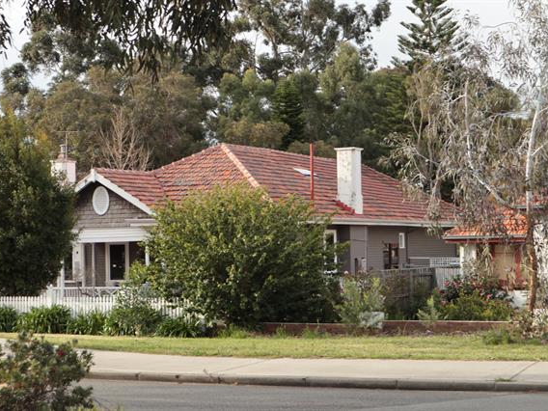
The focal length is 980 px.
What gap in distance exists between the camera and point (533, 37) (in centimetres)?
1784

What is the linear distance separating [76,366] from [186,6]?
4.11 metres

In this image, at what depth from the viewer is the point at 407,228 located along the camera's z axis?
3657cm

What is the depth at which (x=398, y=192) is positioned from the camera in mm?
39320

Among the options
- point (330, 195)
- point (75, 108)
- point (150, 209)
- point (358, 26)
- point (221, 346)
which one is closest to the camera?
point (221, 346)

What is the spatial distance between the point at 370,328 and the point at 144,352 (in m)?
5.00

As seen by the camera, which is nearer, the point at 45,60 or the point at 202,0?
the point at 202,0

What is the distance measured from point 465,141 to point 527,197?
1.54m

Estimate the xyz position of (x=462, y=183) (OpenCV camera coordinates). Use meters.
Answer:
(3.51, -0.40, 18.26)

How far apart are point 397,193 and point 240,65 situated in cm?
2963

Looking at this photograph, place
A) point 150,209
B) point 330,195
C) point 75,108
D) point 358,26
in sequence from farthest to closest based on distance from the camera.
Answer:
point 358,26 > point 75,108 > point 330,195 > point 150,209

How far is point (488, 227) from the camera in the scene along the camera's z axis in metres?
18.5

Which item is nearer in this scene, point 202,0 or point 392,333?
point 202,0

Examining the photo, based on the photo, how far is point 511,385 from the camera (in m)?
13.4

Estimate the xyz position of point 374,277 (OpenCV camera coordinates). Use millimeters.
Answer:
(2389, 1703, 23239)

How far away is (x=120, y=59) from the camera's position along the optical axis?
426 inches

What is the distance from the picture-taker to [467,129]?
18.3 metres

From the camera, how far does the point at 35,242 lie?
997 inches

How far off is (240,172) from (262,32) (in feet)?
121

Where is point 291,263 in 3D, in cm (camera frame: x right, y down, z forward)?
(40, 132, 2211)

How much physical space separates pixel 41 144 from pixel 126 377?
476 inches

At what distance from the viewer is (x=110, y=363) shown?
56.5 feet
